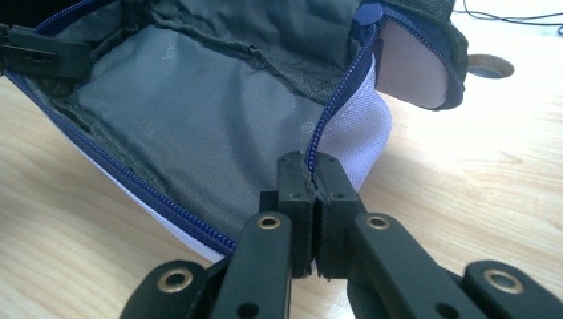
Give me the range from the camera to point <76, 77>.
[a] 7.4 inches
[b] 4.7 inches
[a] 7.4 inches
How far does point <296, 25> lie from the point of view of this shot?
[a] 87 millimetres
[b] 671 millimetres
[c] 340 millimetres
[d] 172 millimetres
[d] 172 millimetres
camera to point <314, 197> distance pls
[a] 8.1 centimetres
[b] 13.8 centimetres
[a] 8.1 centimetres
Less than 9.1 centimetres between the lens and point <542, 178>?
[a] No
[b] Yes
[a] No
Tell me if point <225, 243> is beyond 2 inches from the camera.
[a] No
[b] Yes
[b] Yes
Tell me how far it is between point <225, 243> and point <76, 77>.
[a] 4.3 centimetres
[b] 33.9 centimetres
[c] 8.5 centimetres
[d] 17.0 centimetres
[d] 17.0 centimetres
